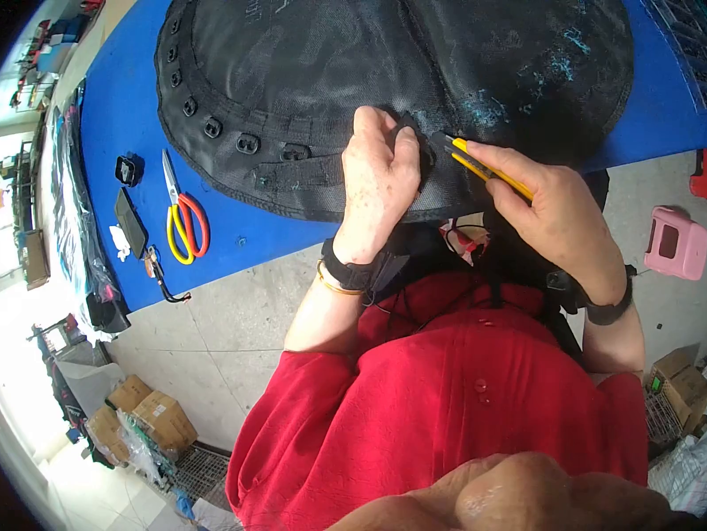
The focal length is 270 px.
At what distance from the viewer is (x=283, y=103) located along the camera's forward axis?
301 mm

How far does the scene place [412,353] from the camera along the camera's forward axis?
21.5 centimetres

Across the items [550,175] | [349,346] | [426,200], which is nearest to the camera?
[550,175]

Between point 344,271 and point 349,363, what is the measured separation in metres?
0.115

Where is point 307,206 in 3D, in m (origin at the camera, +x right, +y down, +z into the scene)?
(-0.057, -0.072, 0.327)

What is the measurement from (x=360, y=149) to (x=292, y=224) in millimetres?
155

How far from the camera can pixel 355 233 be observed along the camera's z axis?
0.850ft

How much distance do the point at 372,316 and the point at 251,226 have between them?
23.7cm

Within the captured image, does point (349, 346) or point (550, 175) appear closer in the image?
point (550, 175)

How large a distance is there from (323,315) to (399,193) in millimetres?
168

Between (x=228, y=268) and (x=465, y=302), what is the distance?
1.191ft

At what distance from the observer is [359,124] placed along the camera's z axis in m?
0.234

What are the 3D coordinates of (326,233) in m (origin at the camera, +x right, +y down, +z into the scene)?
(-0.034, -0.040, 0.340)

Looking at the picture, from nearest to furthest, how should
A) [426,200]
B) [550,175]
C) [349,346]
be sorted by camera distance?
[550,175] → [426,200] → [349,346]

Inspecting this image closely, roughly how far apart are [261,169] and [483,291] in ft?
1.166

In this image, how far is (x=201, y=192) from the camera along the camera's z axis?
374 mm

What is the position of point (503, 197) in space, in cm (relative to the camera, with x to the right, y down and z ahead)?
(13.4, -6.1, 21.2)

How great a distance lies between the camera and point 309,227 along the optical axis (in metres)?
0.342

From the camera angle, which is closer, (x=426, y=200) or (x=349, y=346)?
(x=426, y=200)

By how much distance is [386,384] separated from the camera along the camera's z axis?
0.673 ft

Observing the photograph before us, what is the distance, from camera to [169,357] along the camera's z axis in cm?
181.8

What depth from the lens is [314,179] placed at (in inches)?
12.31
